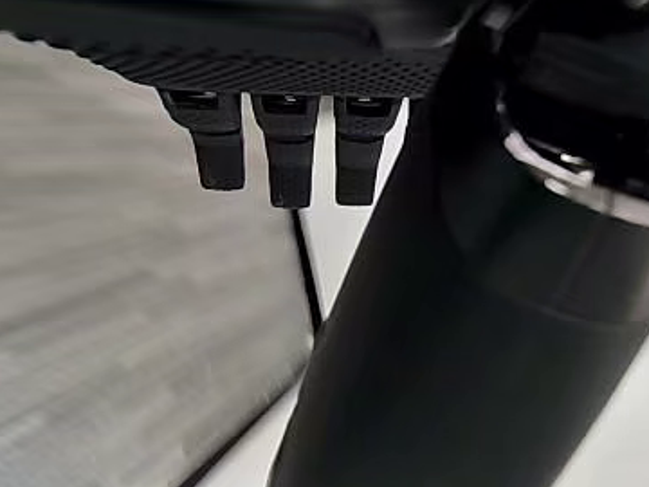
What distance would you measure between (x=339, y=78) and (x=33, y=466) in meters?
0.788

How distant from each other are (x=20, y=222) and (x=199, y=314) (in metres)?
0.374

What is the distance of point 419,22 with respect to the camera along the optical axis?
6.0 cm

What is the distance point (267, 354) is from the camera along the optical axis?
122.3 cm

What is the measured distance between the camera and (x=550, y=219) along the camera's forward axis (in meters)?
0.052

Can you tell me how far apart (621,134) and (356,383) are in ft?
0.158

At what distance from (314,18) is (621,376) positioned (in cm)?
5.3

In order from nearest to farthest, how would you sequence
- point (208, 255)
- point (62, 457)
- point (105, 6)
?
point (105, 6)
point (62, 457)
point (208, 255)

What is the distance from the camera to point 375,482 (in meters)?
0.066

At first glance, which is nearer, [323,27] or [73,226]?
[323,27]

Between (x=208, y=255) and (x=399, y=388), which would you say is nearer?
(x=399, y=388)

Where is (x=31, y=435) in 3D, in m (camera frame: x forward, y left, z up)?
(0.720, 0.361, -0.235)

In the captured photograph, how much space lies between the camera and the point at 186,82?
9.3 centimetres

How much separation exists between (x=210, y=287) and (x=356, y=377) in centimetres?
101.7

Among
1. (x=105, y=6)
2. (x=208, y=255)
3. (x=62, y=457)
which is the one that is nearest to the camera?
(x=105, y=6)

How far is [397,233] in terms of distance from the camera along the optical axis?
6.1 cm

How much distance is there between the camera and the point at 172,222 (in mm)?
976

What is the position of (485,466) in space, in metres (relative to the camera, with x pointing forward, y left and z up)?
(0.063, -0.018, -0.025)

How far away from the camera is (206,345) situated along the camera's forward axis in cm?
103.8

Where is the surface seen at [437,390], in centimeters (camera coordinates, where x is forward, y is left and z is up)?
(6.0, -1.2, -1.6)

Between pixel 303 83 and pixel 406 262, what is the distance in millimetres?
44

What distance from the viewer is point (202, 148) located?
0.568 feet

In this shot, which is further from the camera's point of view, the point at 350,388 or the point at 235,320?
the point at 235,320
